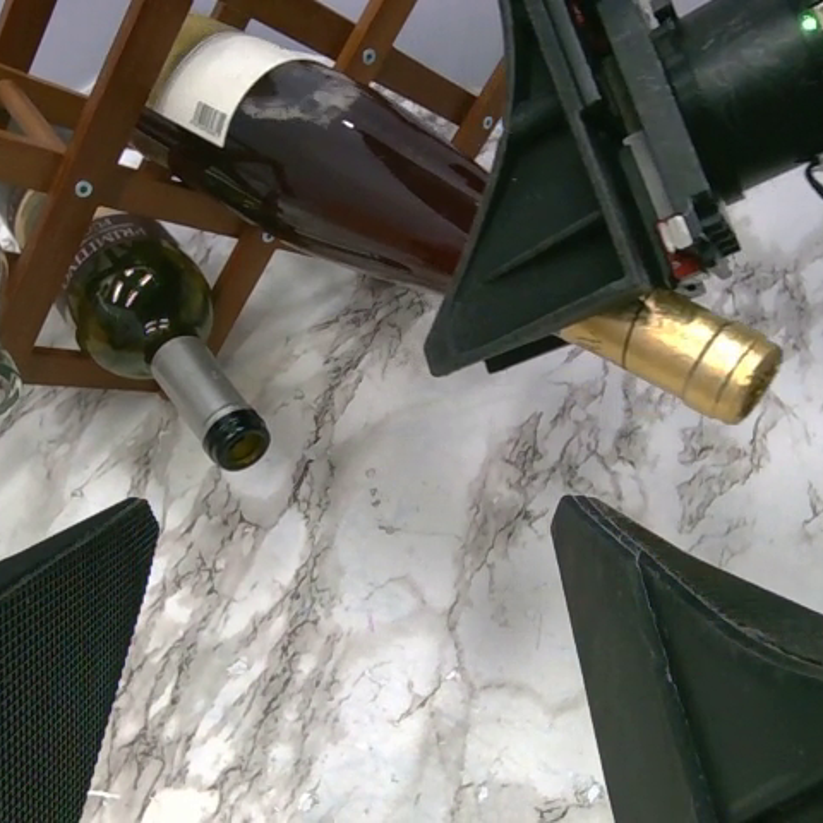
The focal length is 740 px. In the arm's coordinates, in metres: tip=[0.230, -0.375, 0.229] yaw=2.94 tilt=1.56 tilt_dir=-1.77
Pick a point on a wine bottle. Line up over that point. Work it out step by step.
Wine bottle: at (138, 290)
Where the gripper would land: (417, 779)
Gap right in the picture ~ -0.124 m
Gap up in the picture ~ 0.201 m
Picture right, in the arm's axes = (cos(yaw), sin(yaw)) = (cos(2.94), sin(2.94)) = (-0.980, 0.200)
Picture up, in the arm's axes = (-sin(yaw), cos(yaw)) = (-0.200, -0.980)
Move = gap right * picture right + gap up * picture up = -0.124 * (-0.980, 0.200) + 0.201 * (-0.200, -0.980) = (0.081, -0.222) m
New position = tip + move = (0.230, -0.375) + (0.081, -0.222) = (0.311, -0.597) m
Length of the move = sqrt(0.081**2 + (-0.222)**2) = 0.236 m
Already lined up (within 0.02 m)? 0.236 >= 0.02, so no
